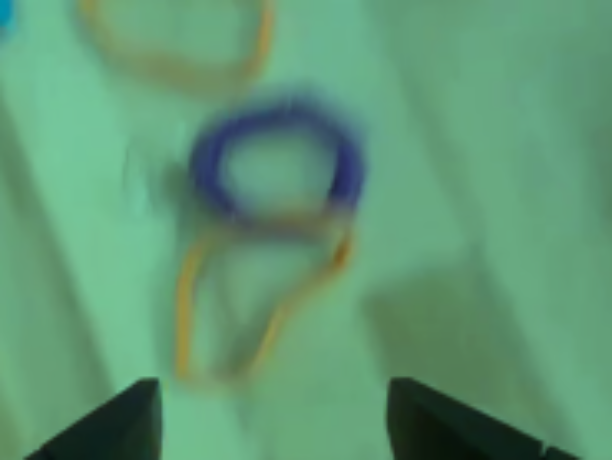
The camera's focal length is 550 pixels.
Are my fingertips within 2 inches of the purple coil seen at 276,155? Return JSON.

{"answer": false}

